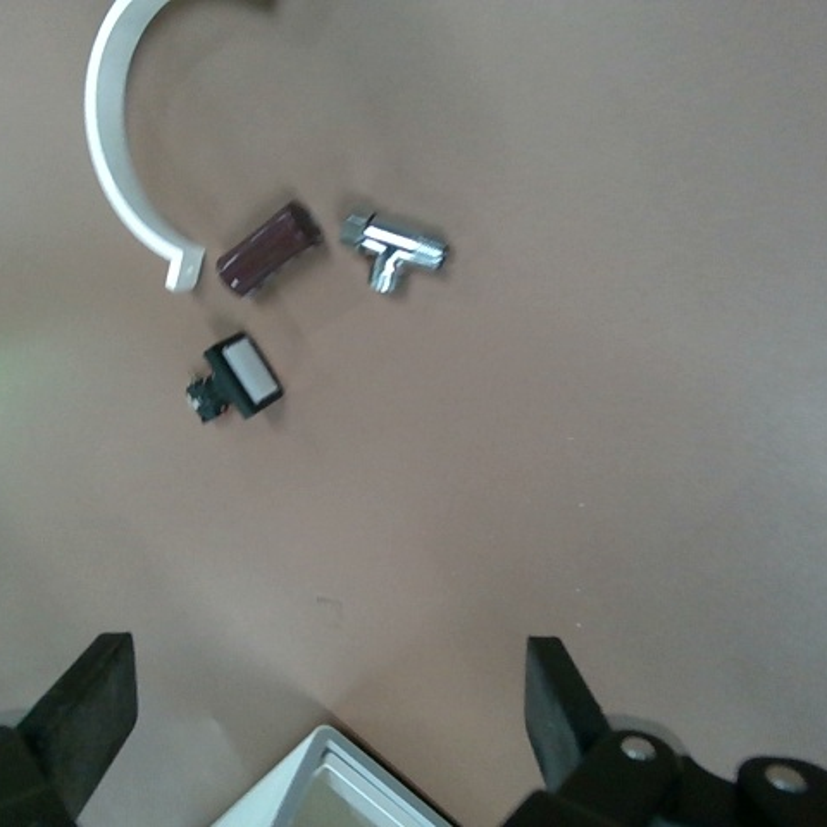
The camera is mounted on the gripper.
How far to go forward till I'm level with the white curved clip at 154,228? The white curved clip at 154,228: 0.272 meters.
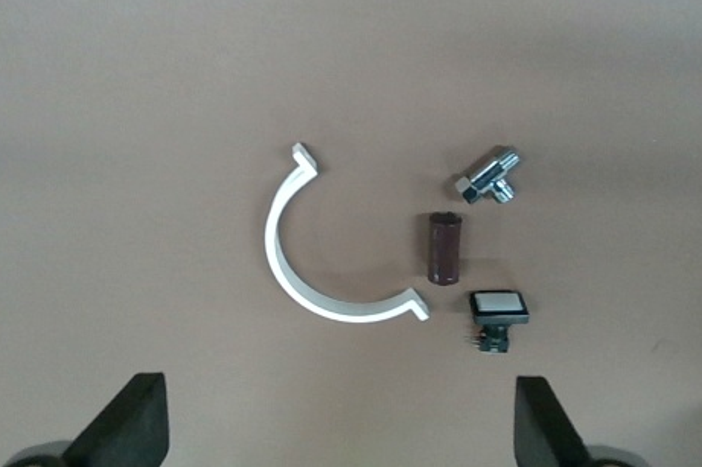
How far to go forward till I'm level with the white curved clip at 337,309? The white curved clip at 337,309: 0.387 meters.
